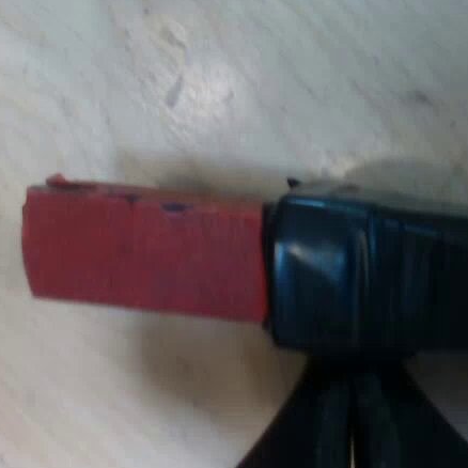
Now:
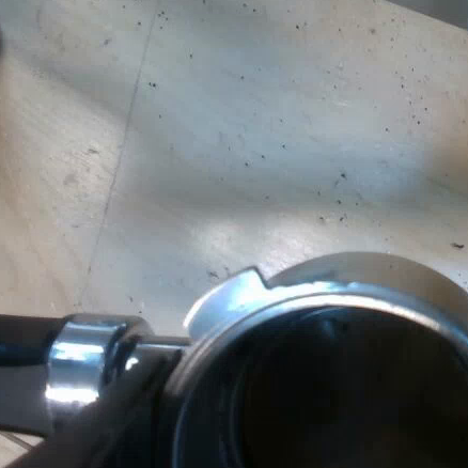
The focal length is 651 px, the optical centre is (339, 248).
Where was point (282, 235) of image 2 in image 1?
out of view
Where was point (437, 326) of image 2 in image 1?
moved
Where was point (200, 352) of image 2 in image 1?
moved
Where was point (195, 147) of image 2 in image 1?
out of view
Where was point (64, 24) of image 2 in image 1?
out of view
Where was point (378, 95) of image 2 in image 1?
out of view
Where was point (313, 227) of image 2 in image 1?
out of view
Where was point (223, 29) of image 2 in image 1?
out of view
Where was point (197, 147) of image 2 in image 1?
out of view
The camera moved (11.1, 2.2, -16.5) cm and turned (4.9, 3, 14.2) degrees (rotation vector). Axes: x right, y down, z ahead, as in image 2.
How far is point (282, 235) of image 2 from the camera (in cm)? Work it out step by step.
Match in image 1: out of view, so can't triangulate
Depth by eye: about 26.8 cm
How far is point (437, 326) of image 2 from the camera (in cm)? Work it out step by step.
Match in image 1: it moved, so can't triangulate
Depth by eye: about 9.3 cm
